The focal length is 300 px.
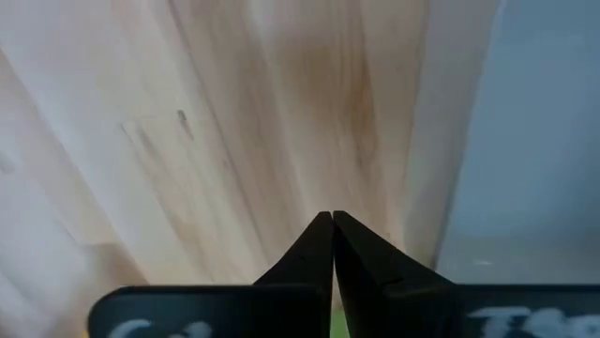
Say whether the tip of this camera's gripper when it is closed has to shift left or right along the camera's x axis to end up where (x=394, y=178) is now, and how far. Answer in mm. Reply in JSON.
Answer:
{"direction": "right", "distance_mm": 35}

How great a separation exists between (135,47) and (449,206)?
17.0cm

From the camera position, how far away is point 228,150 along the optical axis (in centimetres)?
15.8

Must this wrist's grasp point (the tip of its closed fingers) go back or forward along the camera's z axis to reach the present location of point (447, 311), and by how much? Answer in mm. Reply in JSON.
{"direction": "back", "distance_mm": 73}

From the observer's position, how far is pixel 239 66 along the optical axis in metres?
0.14

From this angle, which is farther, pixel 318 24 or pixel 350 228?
pixel 318 24

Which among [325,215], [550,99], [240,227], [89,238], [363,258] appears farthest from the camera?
[89,238]

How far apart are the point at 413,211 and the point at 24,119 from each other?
0.22 m

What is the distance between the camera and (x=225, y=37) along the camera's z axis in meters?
0.13

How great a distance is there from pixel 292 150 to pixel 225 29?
0.06 meters

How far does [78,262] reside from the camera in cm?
22.1

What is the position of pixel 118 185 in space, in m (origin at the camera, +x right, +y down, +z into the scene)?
(-0.110, 0.008, 0.180)

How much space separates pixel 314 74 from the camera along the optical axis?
0.13m

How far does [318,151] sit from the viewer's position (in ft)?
0.49

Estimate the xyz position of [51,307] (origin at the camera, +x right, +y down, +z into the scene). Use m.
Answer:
(-0.215, 0.115, 0.257)

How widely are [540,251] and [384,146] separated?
10.2 cm

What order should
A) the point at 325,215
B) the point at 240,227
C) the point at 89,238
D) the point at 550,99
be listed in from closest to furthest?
the point at 325,215
the point at 550,99
the point at 240,227
the point at 89,238

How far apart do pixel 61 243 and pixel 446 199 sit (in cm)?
25.4

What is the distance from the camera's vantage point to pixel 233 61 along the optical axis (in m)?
0.14

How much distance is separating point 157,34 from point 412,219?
153 millimetres

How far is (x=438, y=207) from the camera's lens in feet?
0.51

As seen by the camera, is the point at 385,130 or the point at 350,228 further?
the point at 385,130

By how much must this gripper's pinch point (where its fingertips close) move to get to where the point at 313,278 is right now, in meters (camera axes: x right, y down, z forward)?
(-0.008, 0.002, -0.049)

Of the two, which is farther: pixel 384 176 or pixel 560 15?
pixel 384 176

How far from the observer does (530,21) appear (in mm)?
112

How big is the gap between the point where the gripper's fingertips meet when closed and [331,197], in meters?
0.05

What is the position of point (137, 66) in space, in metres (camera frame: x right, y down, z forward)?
(-0.078, -0.050, 0.143)
